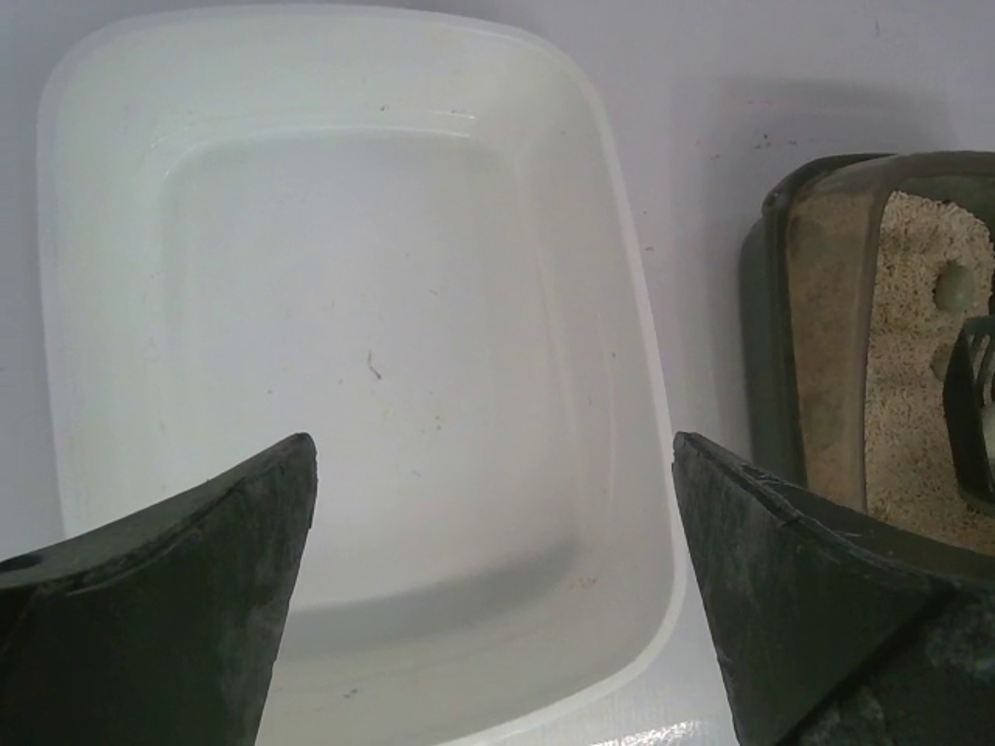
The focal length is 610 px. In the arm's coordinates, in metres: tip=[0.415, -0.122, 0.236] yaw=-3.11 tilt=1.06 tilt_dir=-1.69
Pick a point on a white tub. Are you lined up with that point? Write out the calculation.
White tub: at (630, 311)
Where the gripper would land if it went straight down: (402, 464)
Offset right in the image ≈ 0.114 m
Offset up in the image ≈ 0.080 m
Image right, in the arm's axes = (cos(yaw), sin(yaw)) = (cos(-3.11), sin(-3.11)) = (-1.000, -0.032)
Image up, in the arm's axes = (-sin(yaw), cos(yaw)) = (0.032, -1.000)
Move = offset right * image right + offset up * image up = 0.114 * (-1.000, -0.032) + 0.080 * (0.032, -1.000) = (-0.111, -0.084) m
Goal = tip + move = (0.415, -0.122) + (-0.111, -0.084) = (0.304, -0.206) m
Length of the move = sqrt((-0.111)^2 + (-0.084)^2) = 0.139 m
Lined up (within 0.02 m)? 0.139 >= 0.02, so no
